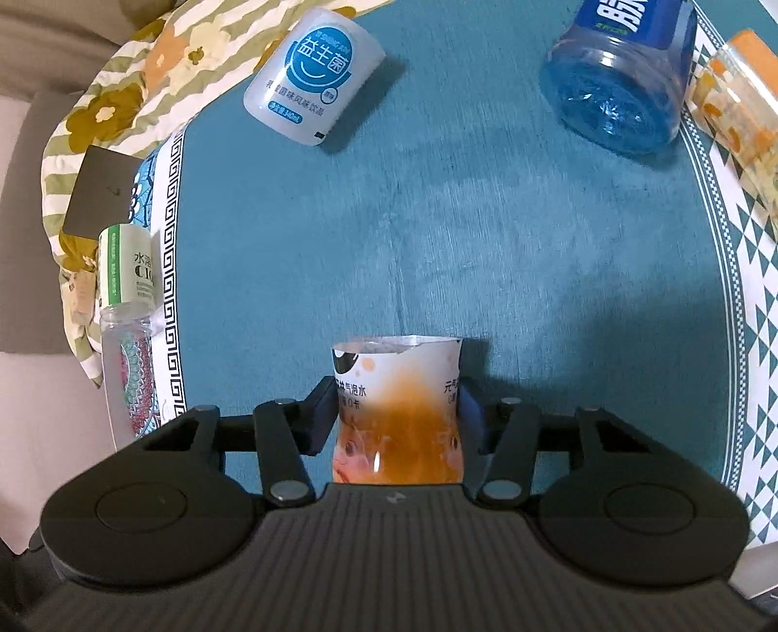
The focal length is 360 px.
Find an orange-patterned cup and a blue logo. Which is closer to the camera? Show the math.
Orange-patterned cup: at (398, 435), depth ≈ 11.6 cm
Blue logo: at (317, 60), depth ≈ 16.2 cm
Compare the depths: 11.6 < 16.2
Closer: orange-patterned cup
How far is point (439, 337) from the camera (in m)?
0.174
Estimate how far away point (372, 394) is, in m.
0.119
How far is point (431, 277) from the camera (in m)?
0.186
